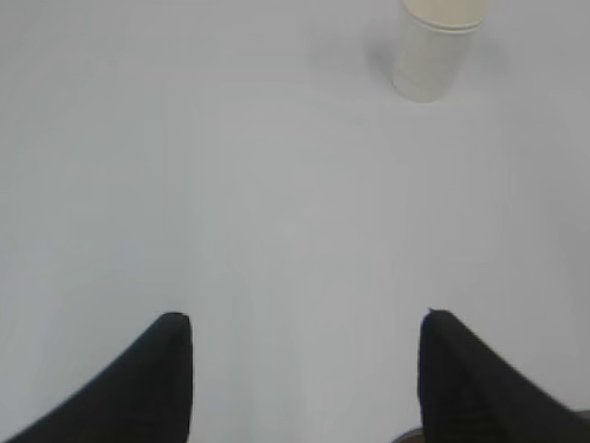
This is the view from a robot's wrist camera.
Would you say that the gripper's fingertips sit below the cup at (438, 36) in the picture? Yep.
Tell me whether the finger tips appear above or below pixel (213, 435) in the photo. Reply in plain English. The finger tips appear above pixel (213, 435) in the photo.
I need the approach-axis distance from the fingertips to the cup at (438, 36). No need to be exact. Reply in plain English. Along where the gripper points, the separation between its tips and the cup at (438, 36) is 37 cm.
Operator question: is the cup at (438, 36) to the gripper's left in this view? Nope
